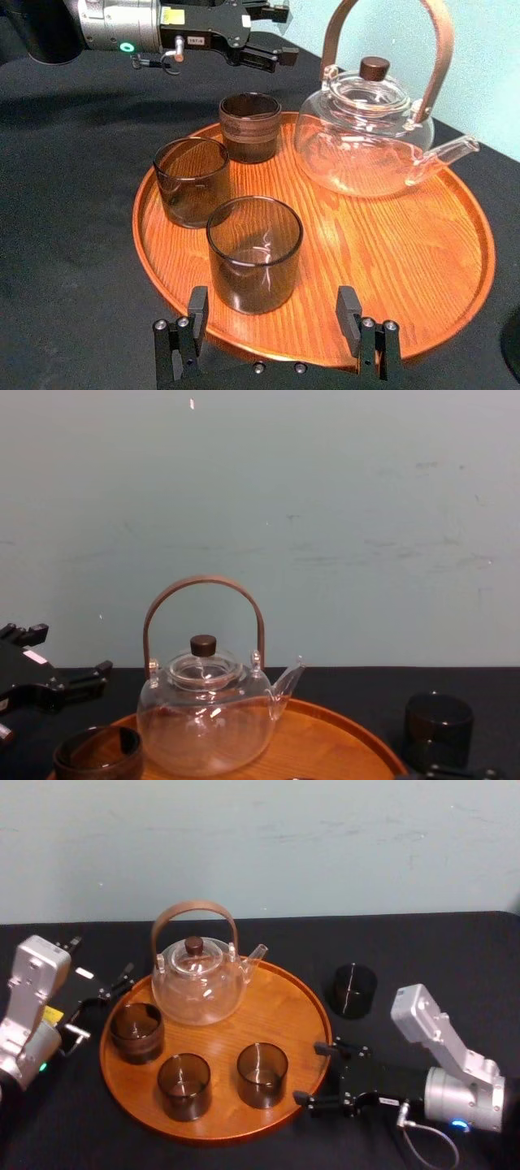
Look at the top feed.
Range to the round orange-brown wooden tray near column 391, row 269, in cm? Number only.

26.7

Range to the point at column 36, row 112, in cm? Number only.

47.5

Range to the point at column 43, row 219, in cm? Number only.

30.7

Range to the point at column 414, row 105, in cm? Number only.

28.0

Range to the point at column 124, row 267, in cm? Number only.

26.7

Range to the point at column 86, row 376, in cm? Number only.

20.2

